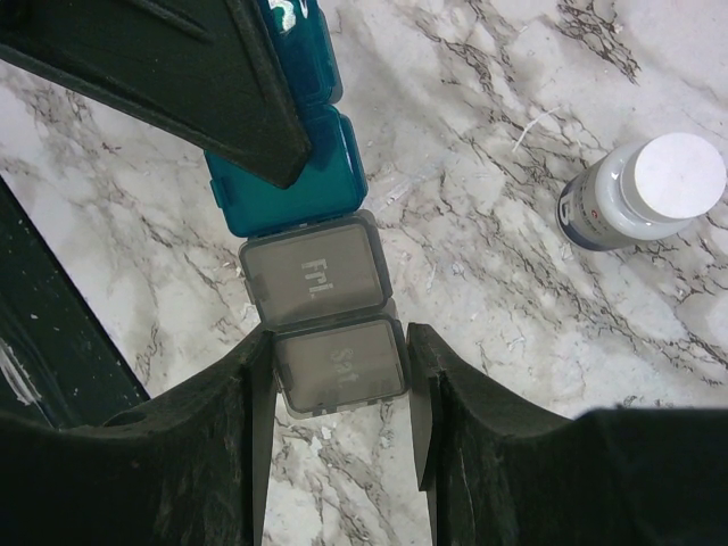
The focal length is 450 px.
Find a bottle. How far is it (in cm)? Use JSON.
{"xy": [645, 190], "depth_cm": 19.3}
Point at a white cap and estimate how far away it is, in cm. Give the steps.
Position in the image: (673, 179)
Endpoints: (673, 133), (673, 221)
Span in the image = 221 - 133 = 88 px
Actual span ≈ 3.8 cm
Depth = focal length × actual span / span in the image = 450 × 3.8 / 88 = 19.4 cm
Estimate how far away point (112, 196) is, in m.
0.306
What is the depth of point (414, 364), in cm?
12.9
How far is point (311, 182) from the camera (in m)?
0.122
